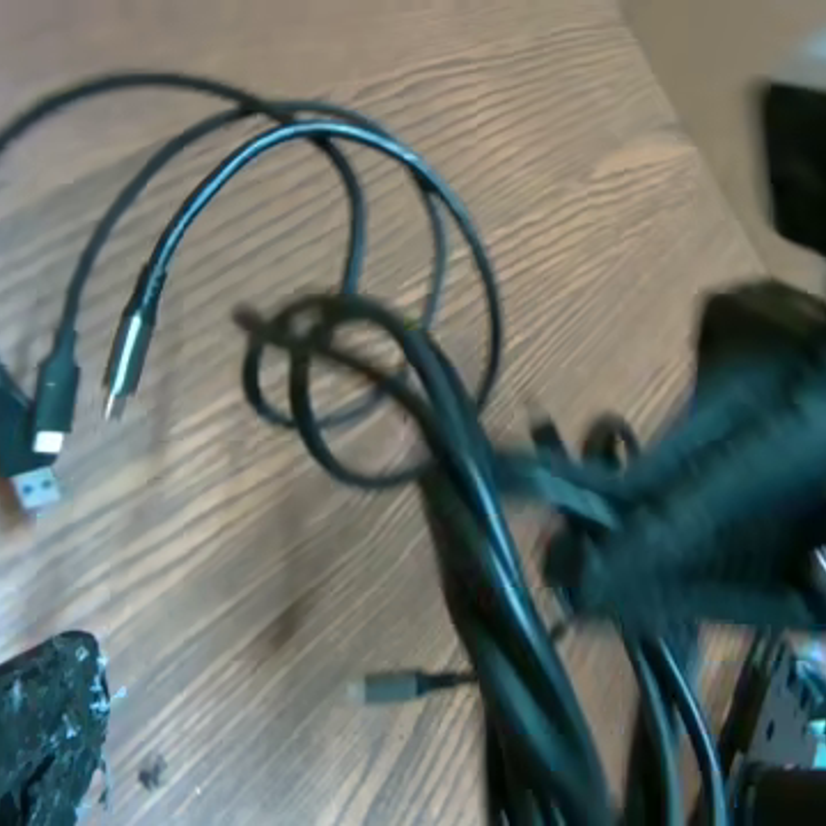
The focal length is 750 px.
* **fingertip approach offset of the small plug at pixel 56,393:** 0.149 m
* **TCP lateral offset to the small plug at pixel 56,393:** left: 0.138 m
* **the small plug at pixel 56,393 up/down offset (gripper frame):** down: 0.028 m
